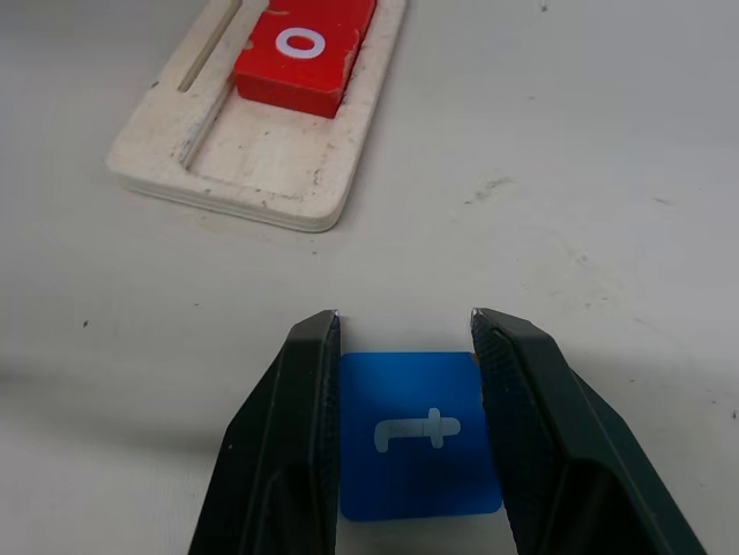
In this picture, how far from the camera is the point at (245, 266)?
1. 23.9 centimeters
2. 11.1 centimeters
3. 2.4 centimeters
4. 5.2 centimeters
2. 11.1 centimeters

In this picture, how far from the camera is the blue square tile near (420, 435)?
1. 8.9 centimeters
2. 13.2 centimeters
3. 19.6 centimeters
1. 8.9 centimeters

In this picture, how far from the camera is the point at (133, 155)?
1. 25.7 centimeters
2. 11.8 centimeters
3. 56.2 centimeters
2. 11.8 centimeters

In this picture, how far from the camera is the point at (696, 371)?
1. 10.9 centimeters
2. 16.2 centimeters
1. 10.9 centimeters

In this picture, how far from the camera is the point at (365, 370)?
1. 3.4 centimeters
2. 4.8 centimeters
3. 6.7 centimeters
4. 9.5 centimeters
4. 9.5 centimeters

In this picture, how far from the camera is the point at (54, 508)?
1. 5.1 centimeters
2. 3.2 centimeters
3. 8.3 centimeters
3. 8.3 centimeters

